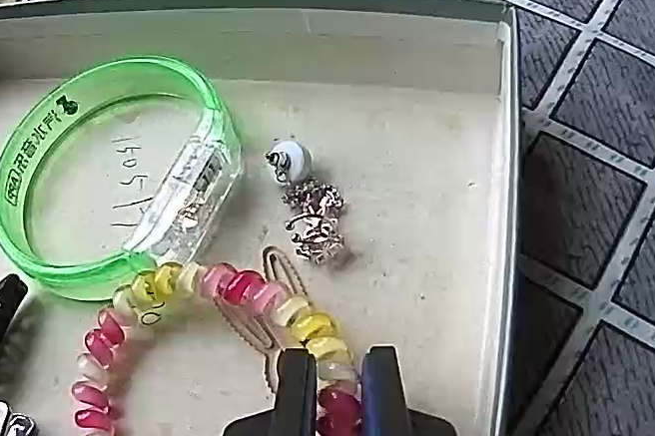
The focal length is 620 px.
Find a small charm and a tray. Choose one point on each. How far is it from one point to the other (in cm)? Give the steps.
Small charm: pixel (319, 203), depth ≈ 15.8 cm
Tray: pixel (396, 90), depth ≈ 17.5 cm
Gap across the image ≈ 4.0 cm
Depth gap = 17.5 - 15.8 = 1.7 cm
Distance = √(gap across the image² + depth gap²) = √(4.0² + 1.7²) = 4.3 cm
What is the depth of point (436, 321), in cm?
14.3
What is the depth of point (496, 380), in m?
0.108
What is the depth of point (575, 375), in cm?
13.5
